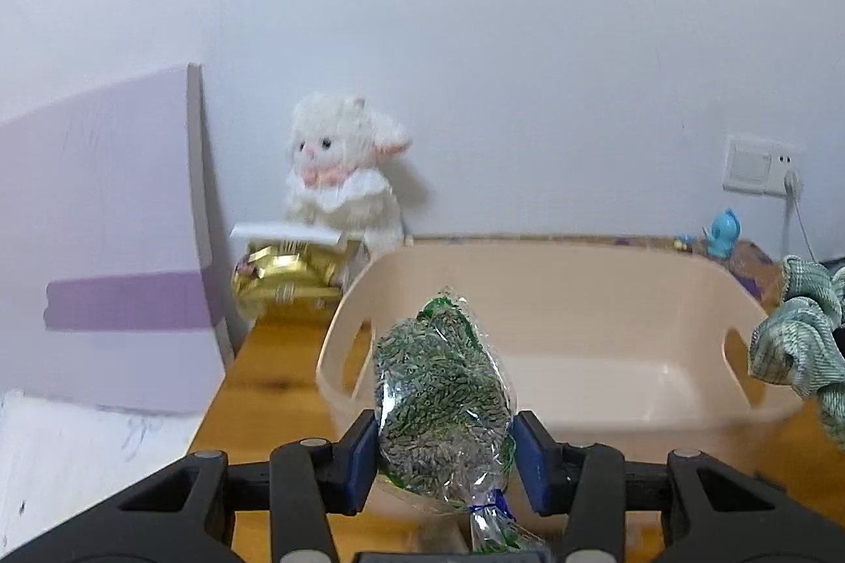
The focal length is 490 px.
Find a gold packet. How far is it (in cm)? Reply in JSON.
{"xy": [294, 270], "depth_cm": 50.3}
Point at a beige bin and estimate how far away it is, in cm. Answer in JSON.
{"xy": [609, 340], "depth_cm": 42.7}
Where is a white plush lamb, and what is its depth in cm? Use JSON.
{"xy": [337, 187], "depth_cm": 54.8}
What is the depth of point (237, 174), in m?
0.651
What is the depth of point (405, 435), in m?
0.135
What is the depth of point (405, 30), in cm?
56.1
